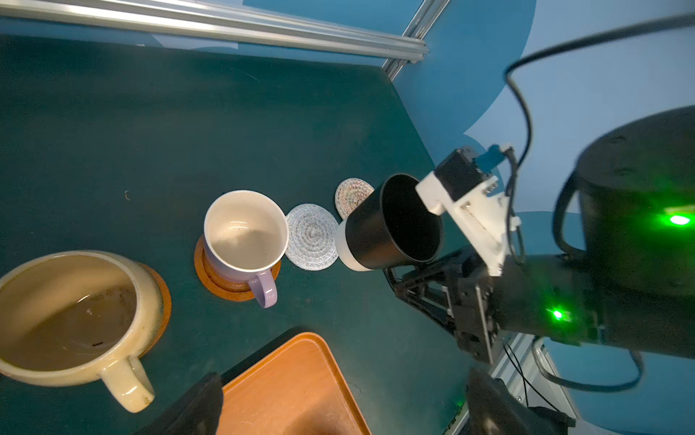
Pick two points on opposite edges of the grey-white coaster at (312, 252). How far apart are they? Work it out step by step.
True span ≈ 10.3 cm
Edge pixels: (311, 270), (312, 203)
Span in pixels = sqrt((312 - 311)^2 + (270 - 203)^2) = 67 px
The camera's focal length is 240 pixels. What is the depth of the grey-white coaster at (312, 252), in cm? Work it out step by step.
Distance = focal length * true span / span in pixels = 240 * 10.3 / 67 = 36.9 cm
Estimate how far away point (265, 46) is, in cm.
45.3
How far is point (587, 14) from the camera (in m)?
0.39
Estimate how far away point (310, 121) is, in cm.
46.7
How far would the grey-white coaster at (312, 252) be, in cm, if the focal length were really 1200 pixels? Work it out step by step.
Distance = focal length * true span / span in pixels = 1200 * 10.3 / 67 = 184.5 cm
